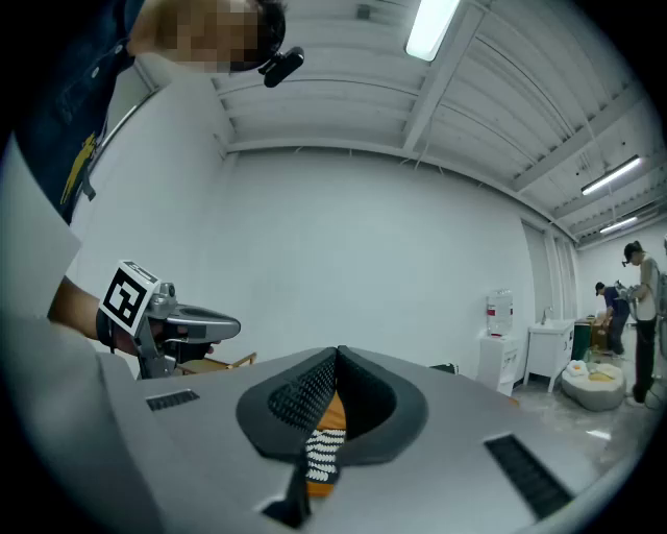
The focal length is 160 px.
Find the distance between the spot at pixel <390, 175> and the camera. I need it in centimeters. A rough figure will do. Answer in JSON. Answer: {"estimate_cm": 159}
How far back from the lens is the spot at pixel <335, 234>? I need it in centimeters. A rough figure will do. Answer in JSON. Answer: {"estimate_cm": 137}
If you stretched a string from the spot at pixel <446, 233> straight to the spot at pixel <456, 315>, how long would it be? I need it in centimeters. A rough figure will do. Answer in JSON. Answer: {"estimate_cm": 86}
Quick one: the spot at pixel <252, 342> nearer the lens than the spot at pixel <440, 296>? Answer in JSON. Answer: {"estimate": true}
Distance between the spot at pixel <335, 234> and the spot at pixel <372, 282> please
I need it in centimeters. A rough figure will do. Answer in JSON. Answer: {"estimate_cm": 53}
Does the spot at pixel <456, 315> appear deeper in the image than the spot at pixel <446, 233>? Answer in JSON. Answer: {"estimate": false}
